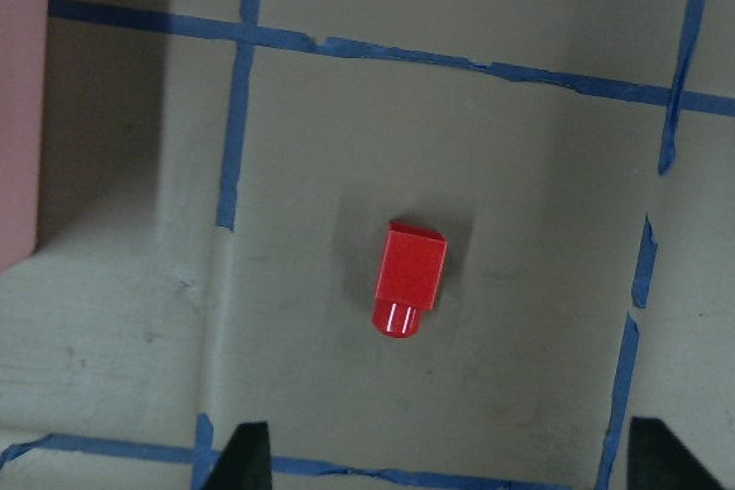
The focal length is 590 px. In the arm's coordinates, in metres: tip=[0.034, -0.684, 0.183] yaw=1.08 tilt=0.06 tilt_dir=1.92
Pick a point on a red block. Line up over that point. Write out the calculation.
Red block: pixel (409, 277)
Where the gripper would land: (414, 314)
Offset right in the image ≈ -0.003 m
Offset up in the image ≈ 0.021 m
Image right, in the arm's axes = (cos(yaw), sin(yaw)) = (cos(1.08), sin(1.08)) = (0.471, 0.882)
Image up, in the arm's axes = (-sin(yaw), cos(yaw)) = (-0.882, 0.471)
Move = offset right · image right + offset up · image up = -0.003 · (0.471, 0.882) + 0.021 · (-0.882, 0.471) = (-0.020, 0.007) m
Target = tip + move = (0.034, -0.684) + (-0.020, 0.007) = (0.014, -0.677) m
Distance to move = √((-0.020)² + 0.007²) = 0.021 m
Lined up to begin with (within 0.02 m)? 0.021 ≥ 0.02, so no
